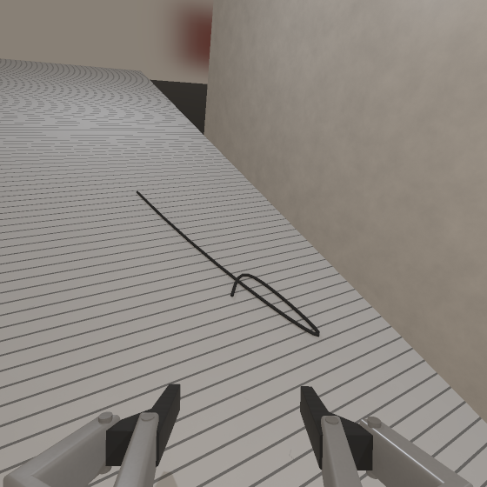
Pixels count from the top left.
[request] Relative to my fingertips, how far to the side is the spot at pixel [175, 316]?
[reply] About 74 mm left.
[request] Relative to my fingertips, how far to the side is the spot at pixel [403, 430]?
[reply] About 147 mm right.
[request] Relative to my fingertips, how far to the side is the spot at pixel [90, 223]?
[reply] About 222 mm left.
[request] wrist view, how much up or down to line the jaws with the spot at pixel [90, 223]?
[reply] Shift 100 mm up to line up.
